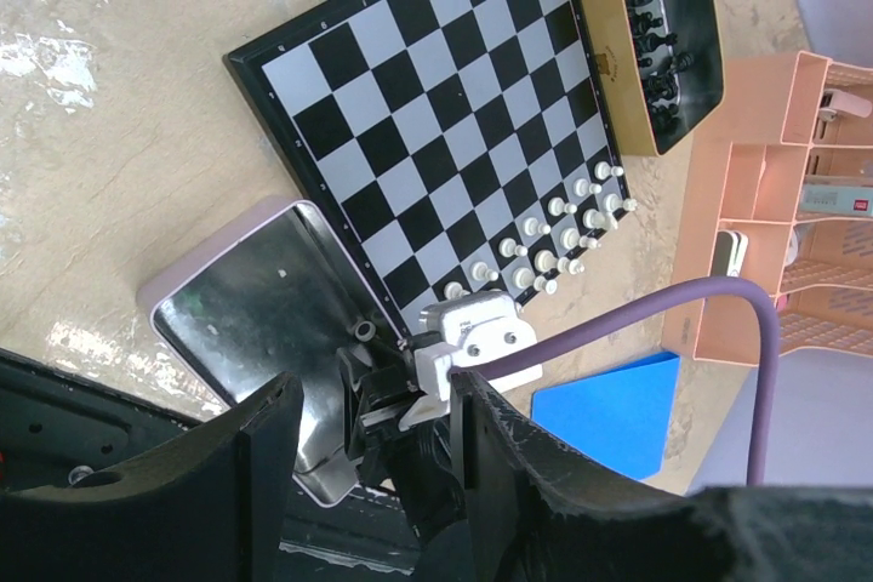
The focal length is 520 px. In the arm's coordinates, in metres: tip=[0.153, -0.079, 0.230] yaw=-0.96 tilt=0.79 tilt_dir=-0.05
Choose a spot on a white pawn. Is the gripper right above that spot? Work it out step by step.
White pawn: at (511, 249)
Where the gripper would land: (213, 264)
Error right in the image ≈ 0.233 m
Error up in the image ≈ -0.003 m
Image right, in the arm's axes = (cos(yaw), sin(yaw)) = (cos(-0.96), sin(-0.96)) = (0.574, -0.819)
Image up, in the arm's axes = (-sin(yaw), cos(yaw)) = (0.819, 0.574)
Move = error right × image right + error up × image up = 0.233 × (0.574, -0.819) + (-0.003) × (0.819, 0.574) = (0.131, -0.193) m
Target = tip + move = (0.153, -0.079) + (0.131, -0.193) = (0.284, -0.272) m
Distance to move = √(0.131² + (-0.193)²) = 0.233 m
Lined up (within 0.02 m)? 0.233 ≥ 0.02, so no
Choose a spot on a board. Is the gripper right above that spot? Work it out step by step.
Board: at (426, 100)
Where the gripper would land: (213, 264)
Error right in the image ≈ 0.148 m
Error up in the image ≈ 0.108 m
Image right, in the arm's axes = (cos(yaw), sin(yaw)) = (cos(-0.96), sin(-0.96)) = (0.574, -0.819)
Image up, in the arm's axes = (-sin(yaw), cos(yaw)) = (0.819, 0.574)
Move = error right × image right + error up × image up = 0.148 × (0.574, -0.819) + 0.108 × (0.819, 0.574) = (0.173, -0.059) m
Target = tip + move = (0.153, -0.079) + (0.173, -0.059) = (0.326, -0.138) m
Distance to move = √(0.173² + (-0.059)²) = 0.183 m
Lined up (within 0.02 m)? 0.183 ≥ 0.02, so no
